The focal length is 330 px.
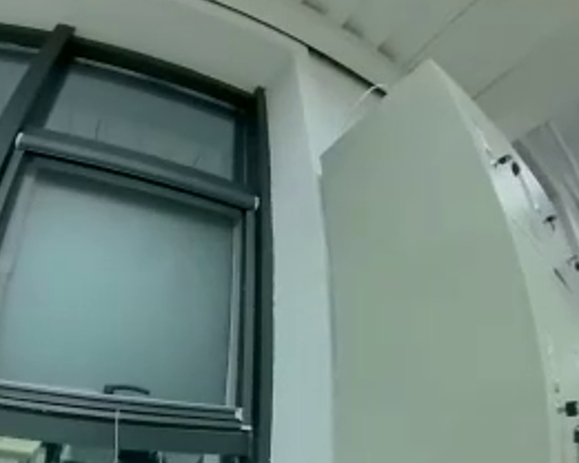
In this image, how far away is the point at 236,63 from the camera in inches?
62.64

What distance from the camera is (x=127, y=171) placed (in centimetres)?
103.3

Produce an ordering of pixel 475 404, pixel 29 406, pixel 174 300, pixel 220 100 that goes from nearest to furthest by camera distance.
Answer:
pixel 475 404 → pixel 29 406 → pixel 174 300 → pixel 220 100

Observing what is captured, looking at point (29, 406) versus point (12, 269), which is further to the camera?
point (12, 269)

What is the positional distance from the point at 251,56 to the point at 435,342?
1.472 m

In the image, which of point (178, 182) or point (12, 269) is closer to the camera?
point (12, 269)

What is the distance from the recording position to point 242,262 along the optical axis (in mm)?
1149

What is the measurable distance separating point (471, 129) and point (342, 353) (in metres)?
0.531

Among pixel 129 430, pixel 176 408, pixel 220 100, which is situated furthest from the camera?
pixel 220 100

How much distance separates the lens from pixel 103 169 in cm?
100.6

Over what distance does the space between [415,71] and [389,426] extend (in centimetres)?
80.1

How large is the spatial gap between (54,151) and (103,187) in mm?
203

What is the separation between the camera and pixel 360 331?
0.717 m

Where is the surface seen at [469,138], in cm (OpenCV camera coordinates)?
(34.2, -18.7, 66.2)

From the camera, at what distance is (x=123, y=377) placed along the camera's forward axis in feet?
2.540

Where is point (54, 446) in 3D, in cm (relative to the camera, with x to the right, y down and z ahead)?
(-60.2, 54.0, 60.0)

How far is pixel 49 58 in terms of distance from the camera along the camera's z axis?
3.563 ft

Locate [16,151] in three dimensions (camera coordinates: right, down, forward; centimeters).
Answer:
(-80.2, -30.7, 84.7)

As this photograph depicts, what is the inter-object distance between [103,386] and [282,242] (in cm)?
72.8

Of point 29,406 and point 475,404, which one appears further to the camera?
point 29,406

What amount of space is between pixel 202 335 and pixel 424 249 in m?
0.682

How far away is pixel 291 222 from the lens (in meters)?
1.130

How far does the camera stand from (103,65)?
1421mm
